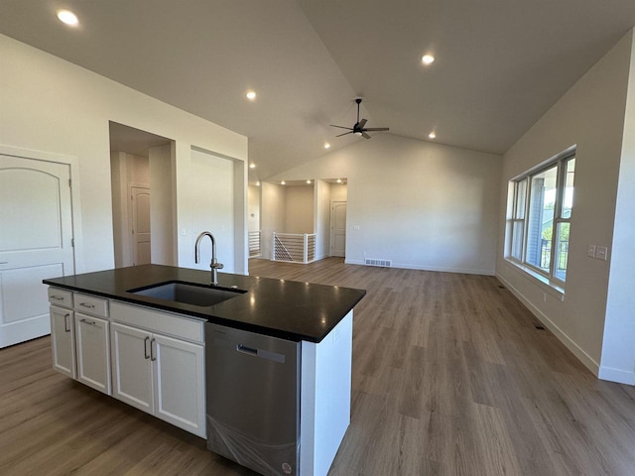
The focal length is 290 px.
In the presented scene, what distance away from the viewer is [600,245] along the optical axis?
259cm

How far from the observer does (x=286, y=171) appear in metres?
9.12

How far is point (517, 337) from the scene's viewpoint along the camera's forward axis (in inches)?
134

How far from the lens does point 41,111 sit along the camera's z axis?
121 inches

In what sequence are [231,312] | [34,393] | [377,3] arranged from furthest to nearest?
[377,3]
[34,393]
[231,312]

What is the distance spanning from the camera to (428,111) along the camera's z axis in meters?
5.16

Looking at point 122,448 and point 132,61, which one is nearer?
point 122,448

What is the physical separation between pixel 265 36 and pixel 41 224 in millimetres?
3286

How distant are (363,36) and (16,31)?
342cm

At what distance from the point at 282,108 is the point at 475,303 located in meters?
4.77

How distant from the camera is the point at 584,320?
2.82 meters

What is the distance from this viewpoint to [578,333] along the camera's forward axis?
9.59 feet

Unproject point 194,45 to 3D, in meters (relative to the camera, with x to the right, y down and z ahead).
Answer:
(-1.42, -2.24, 3.37)

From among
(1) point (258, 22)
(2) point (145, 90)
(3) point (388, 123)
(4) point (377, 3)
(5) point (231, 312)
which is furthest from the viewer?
(3) point (388, 123)

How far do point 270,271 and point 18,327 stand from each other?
4.79 meters

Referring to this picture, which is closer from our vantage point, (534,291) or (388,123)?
(534,291)

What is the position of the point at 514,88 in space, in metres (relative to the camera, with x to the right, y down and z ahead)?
(2.44, -1.85, 3.60)

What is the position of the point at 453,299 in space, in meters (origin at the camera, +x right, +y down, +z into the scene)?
(2.34, 1.06, 4.97)

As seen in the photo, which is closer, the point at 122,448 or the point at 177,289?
the point at 122,448

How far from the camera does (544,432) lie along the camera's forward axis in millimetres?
1881

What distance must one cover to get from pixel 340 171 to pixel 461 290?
15.2 feet

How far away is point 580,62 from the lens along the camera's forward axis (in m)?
2.80

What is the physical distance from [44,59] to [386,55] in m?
3.76
